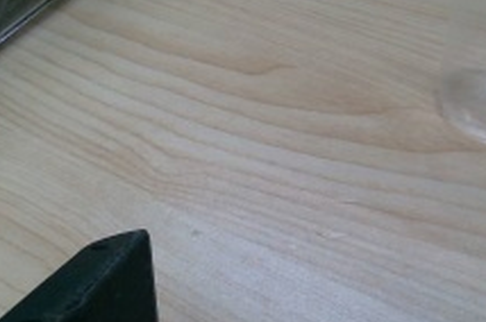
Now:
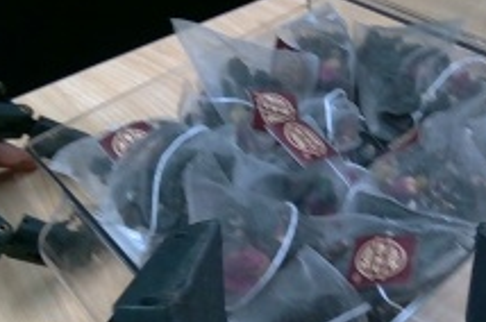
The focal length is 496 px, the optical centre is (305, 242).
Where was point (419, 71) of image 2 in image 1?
out of view
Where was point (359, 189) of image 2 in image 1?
out of view
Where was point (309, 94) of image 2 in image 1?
out of view
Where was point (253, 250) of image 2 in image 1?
out of view
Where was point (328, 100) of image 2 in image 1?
out of view
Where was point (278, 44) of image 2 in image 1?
out of view
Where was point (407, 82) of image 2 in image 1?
out of view
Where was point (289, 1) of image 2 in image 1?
out of view
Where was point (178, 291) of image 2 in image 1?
on the gripper
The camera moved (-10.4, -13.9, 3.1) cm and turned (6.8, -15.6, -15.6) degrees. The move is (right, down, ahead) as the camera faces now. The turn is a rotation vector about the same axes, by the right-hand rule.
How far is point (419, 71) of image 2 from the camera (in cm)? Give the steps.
Match in image 1: out of view, so can't triangulate
Estimated depth: about 19.6 cm
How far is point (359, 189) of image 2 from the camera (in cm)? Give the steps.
Match in image 1: out of view, so can't triangulate
Estimated depth: about 16.9 cm
